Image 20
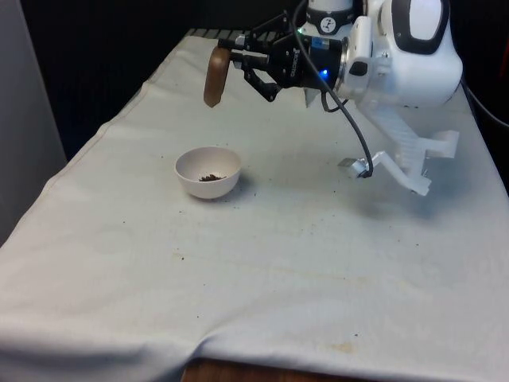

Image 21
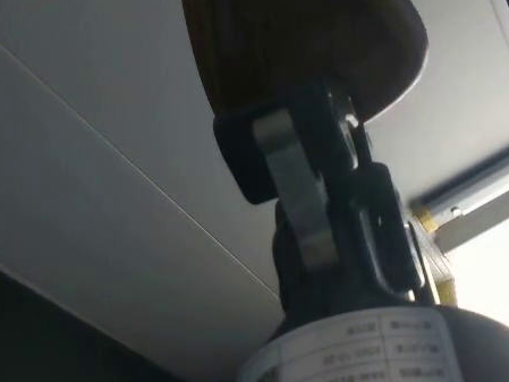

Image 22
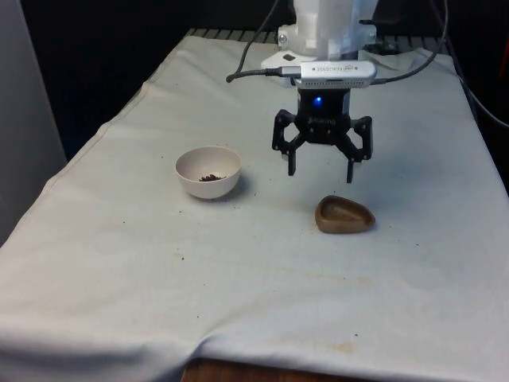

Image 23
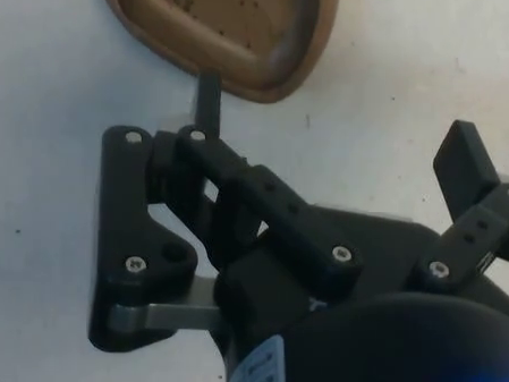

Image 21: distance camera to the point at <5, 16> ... 1.16 m
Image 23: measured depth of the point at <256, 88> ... 0.32 m
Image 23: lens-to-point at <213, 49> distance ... 0.31 m
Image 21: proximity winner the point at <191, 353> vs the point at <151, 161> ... the point at <151, 161>
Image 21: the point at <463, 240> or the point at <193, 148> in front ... the point at <193, 148>
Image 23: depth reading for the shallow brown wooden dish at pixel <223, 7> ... 0.30 m
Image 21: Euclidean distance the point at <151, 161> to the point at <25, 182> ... 0.26 m
